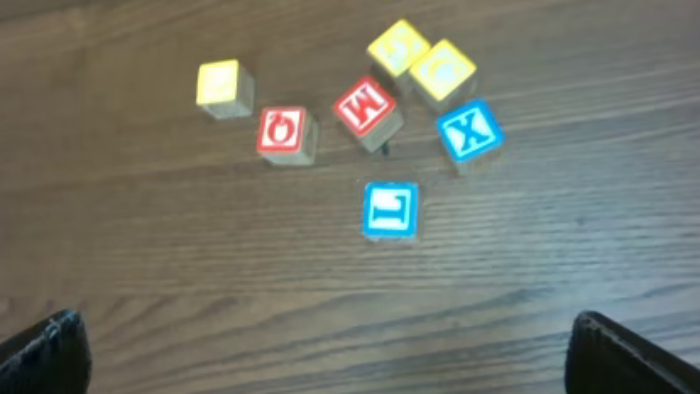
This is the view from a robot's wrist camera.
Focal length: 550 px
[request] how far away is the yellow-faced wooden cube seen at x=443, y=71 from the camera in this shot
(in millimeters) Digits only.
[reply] 328
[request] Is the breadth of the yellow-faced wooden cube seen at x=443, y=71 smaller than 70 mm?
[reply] yes
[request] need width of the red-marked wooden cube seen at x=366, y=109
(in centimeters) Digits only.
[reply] 4.0
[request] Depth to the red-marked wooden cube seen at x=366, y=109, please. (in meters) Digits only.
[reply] 0.337
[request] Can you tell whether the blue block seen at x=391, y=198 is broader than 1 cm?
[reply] yes
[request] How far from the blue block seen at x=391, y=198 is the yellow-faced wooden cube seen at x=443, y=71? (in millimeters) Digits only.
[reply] 83
